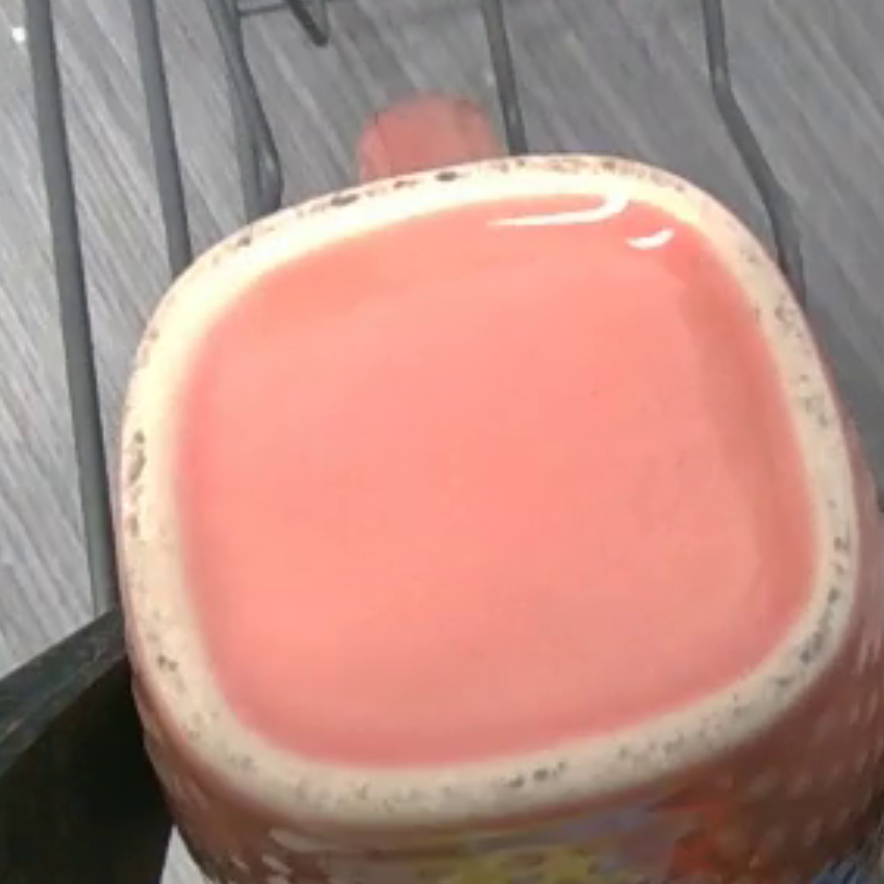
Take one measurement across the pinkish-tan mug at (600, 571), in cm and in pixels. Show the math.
Physical span ≈ 5.2 cm
Endpoints: (153, 754), (865, 463)
Apparent span = √((865 - 153)² + (754 - 463)²) = 769 px
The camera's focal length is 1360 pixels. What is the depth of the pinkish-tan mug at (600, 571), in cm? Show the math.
Distance from the camera = focal length × physical span / apparent span = 1360 × 5.2 / 769 = 9.2 cm
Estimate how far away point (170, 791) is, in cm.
9.8
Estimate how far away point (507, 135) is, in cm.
25.5
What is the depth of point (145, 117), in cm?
26.3
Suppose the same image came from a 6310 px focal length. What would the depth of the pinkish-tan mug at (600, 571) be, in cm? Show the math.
Distance from the camera = focal length × physical span / apparent span = 6310 × 5.2 / 769 = 42.7 cm
